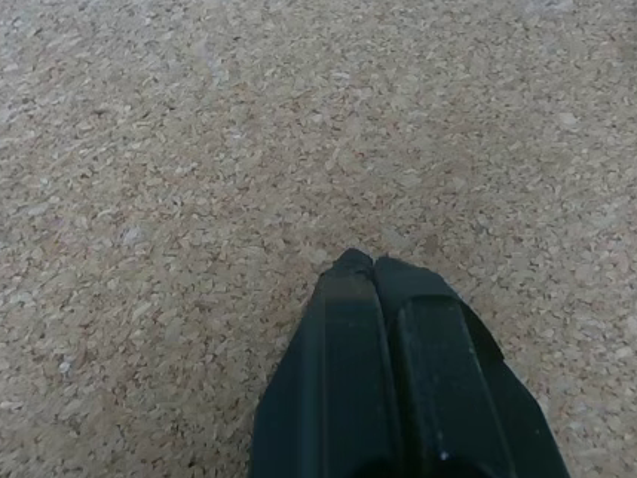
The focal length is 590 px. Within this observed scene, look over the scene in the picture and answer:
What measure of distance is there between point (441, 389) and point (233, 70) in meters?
0.092

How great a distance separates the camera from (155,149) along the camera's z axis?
4.72 inches

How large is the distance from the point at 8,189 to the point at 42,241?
15 mm

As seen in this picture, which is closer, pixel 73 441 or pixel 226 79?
pixel 73 441

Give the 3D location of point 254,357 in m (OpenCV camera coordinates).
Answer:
(-0.011, 0.020, 0.100)

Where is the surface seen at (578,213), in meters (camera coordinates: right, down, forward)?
(0.050, -0.005, 0.112)

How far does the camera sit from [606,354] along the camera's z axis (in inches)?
3.92

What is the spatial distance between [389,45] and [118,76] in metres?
0.061

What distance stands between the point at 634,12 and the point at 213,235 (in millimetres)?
113

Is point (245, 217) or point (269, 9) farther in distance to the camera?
point (269, 9)

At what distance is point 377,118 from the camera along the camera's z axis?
0.123m

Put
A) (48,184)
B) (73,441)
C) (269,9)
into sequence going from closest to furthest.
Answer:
(73,441) → (48,184) → (269,9)

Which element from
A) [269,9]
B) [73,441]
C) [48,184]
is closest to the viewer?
[73,441]

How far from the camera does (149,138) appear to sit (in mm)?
121

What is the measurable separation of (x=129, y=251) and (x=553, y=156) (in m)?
0.085

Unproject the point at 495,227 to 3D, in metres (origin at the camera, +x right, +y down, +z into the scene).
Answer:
(0.033, -0.002, 0.111)

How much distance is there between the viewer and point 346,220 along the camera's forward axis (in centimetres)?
11.2

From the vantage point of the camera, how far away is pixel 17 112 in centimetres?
12.5

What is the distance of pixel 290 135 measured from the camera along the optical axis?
0.398ft

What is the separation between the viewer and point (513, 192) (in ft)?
0.375

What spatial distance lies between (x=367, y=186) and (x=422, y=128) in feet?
0.061

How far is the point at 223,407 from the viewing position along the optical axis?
0.096 m
